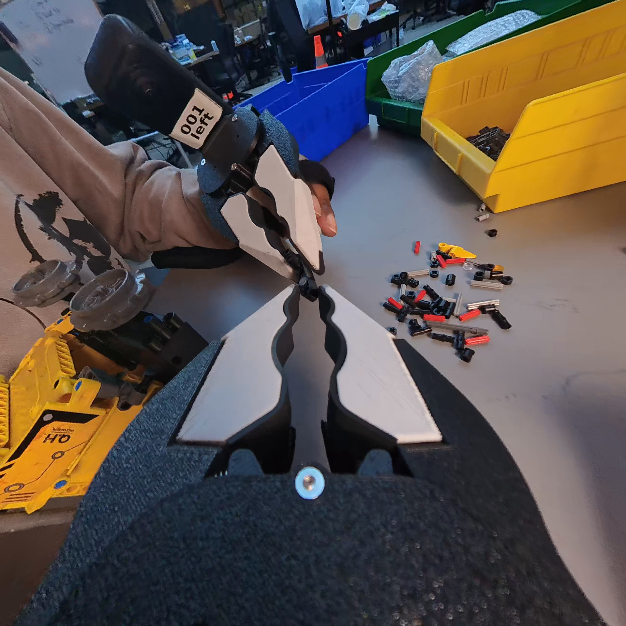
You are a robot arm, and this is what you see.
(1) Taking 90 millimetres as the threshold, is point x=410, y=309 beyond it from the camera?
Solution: Yes.
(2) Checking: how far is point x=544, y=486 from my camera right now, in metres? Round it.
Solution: It's 0.14 metres away.
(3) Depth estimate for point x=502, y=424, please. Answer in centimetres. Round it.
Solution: 16 centimetres.
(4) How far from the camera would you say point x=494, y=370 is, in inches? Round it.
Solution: Point x=494, y=370 sits about 7 inches away.
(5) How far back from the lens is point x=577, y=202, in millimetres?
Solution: Around 261 millimetres.
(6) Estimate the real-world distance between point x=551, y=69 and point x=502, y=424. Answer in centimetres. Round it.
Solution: They're about 46 centimetres apart.
